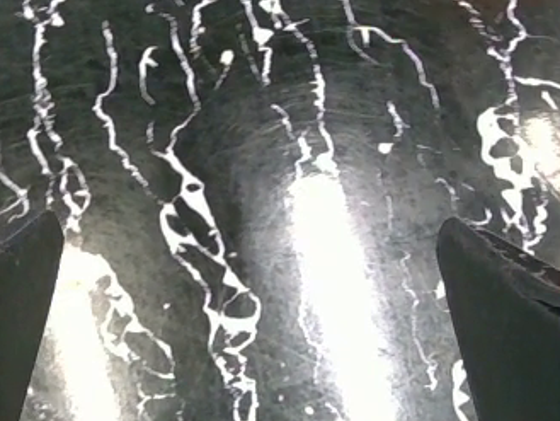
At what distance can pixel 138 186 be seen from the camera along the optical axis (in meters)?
0.317

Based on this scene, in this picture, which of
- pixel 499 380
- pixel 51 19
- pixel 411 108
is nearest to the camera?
pixel 499 380

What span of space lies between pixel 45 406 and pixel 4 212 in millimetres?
93

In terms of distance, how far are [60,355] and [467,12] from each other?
0.262 m

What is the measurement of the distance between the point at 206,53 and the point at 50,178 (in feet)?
0.315

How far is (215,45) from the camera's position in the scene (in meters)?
0.320

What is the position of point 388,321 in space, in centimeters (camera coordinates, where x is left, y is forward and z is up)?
(-5.3, 33.5, -5.4)

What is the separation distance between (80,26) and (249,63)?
84 mm

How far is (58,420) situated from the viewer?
31.6 centimetres

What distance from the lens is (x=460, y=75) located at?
33.6 centimetres

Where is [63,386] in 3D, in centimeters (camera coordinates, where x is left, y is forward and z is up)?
(10.2, 31.6, -8.2)

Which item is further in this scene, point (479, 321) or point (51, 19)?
point (51, 19)

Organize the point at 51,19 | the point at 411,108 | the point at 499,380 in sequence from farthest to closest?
the point at 411,108
the point at 51,19
the point at 499,380

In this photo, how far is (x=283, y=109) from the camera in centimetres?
32.5

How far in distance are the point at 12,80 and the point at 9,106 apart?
0.49 inches

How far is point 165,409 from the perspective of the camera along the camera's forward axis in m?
0.322

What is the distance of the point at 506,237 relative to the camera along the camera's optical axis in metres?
0.341

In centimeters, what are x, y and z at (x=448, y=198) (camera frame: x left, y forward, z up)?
(-8.4, 33.7, 0.7)

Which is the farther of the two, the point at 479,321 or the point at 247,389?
the point at 247,389

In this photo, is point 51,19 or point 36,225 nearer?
point 36,225

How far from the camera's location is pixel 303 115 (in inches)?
12.85

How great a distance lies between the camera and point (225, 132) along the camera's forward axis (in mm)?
322

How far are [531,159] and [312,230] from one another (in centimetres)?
11.9
